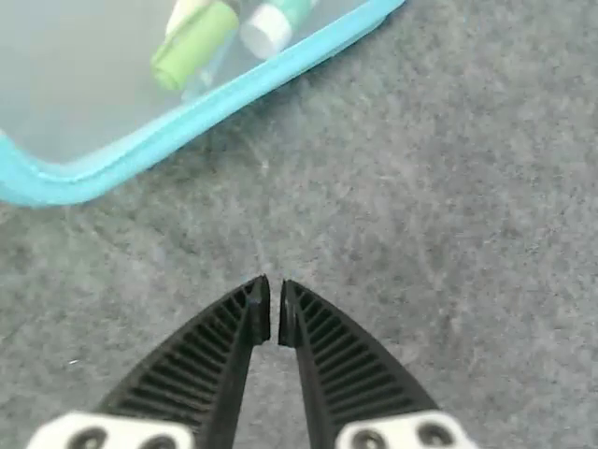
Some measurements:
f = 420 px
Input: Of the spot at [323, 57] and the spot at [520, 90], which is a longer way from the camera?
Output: The spot at [520, 90].
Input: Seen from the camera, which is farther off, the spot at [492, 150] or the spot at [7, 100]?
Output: The spot at [492, 150].
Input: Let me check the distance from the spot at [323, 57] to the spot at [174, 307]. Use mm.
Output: 142 millimeters.
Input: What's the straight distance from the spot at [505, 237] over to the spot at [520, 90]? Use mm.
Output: 86 millimeters.
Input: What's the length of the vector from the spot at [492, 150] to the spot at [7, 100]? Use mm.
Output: 245 millimeters.
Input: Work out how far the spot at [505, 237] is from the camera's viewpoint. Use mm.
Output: 245 millimeters.
